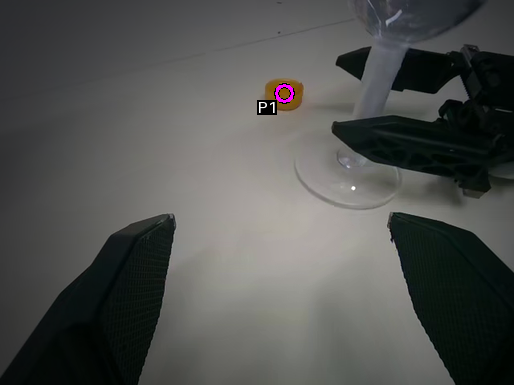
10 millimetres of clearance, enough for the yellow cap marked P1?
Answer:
no
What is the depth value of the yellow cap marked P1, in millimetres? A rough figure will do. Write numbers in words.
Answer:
two hundred forty-nine millimetres
